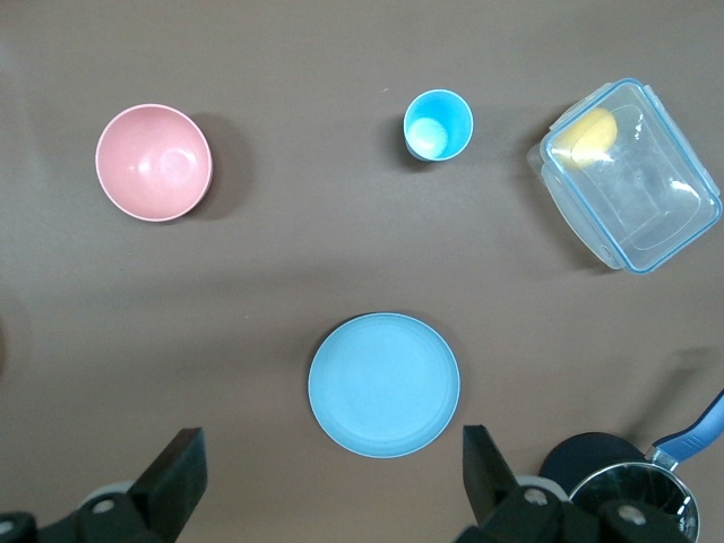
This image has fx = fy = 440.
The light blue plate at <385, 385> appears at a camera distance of 60 centimeters.
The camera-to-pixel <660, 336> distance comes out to 59 centimeters.
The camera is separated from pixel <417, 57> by 55 centimeters.
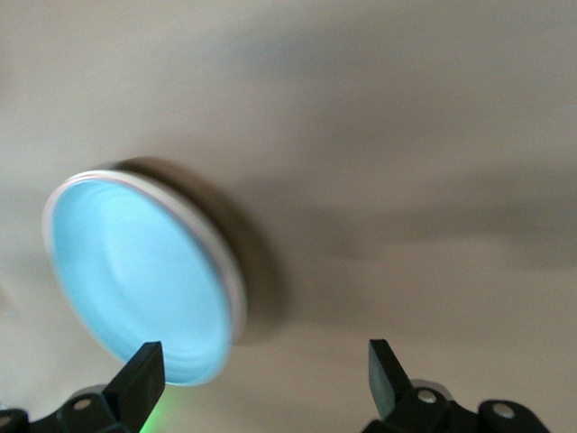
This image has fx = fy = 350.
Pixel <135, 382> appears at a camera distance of 12 centimeters.
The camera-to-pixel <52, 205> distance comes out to 29 centimeters.
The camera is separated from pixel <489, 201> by 19 centimeters.
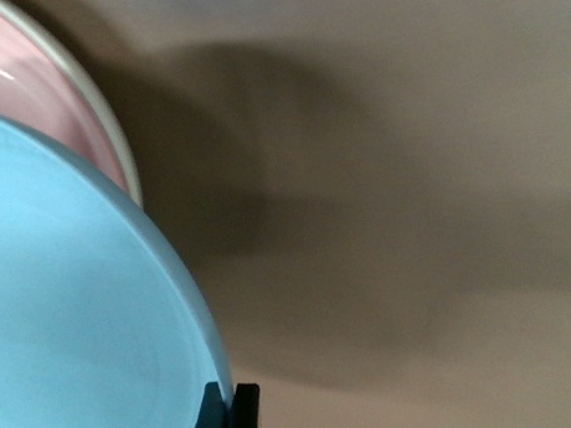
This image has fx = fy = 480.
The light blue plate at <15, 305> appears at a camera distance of 19 centimeters.
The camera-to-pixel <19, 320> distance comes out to 19 centimeters.
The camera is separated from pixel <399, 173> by 20 centimeters.
